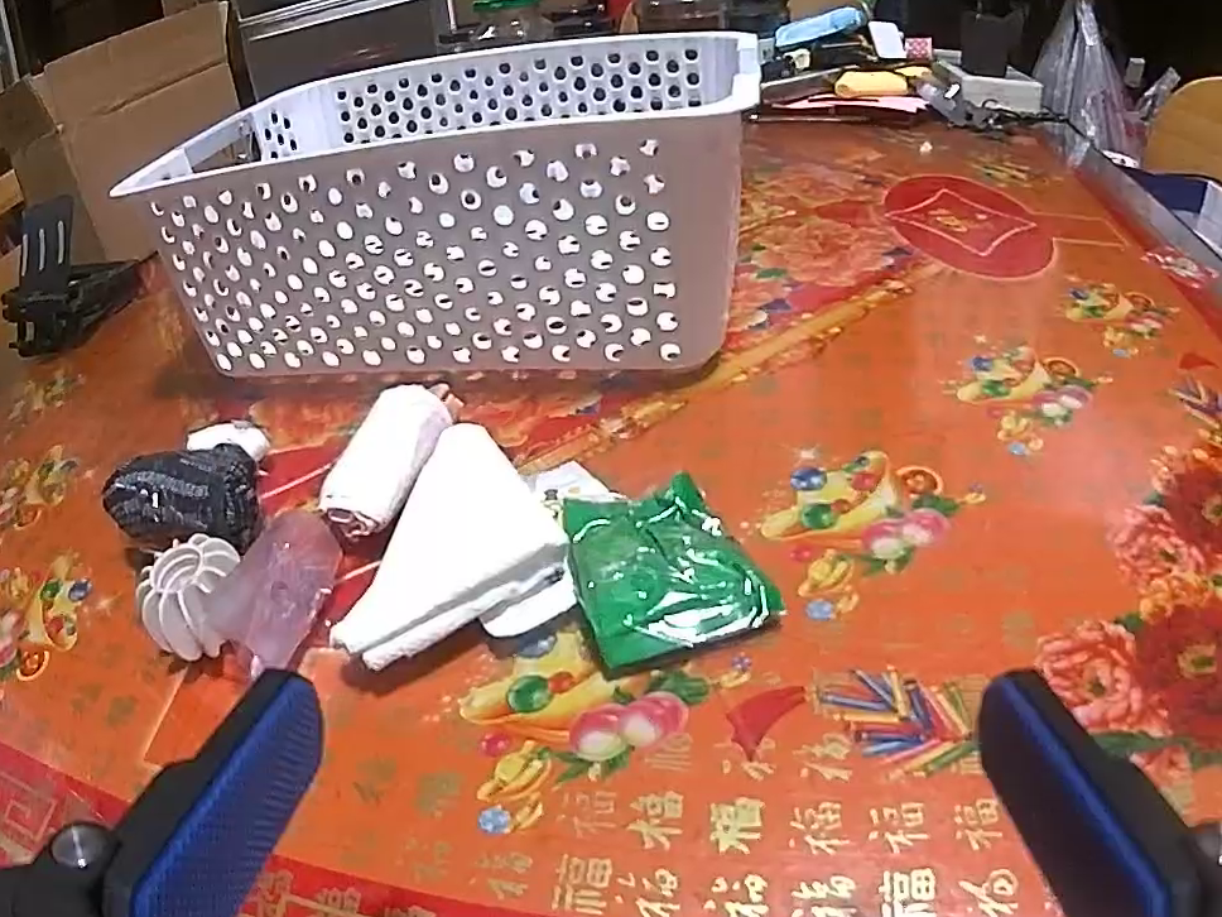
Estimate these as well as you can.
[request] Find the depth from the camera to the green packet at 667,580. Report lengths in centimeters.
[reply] Depth: 23.3 cm.
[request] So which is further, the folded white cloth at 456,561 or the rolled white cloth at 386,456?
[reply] Looks like the rolled white cloth.
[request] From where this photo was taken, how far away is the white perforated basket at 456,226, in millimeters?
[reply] Its depth is about 284 mm.
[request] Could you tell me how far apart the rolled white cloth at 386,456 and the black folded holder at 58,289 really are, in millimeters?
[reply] Just about 386 mm.
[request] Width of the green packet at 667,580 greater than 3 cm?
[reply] Yep
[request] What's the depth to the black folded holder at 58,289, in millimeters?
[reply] The black folded holder at 58,289 sits about 433 mm away.
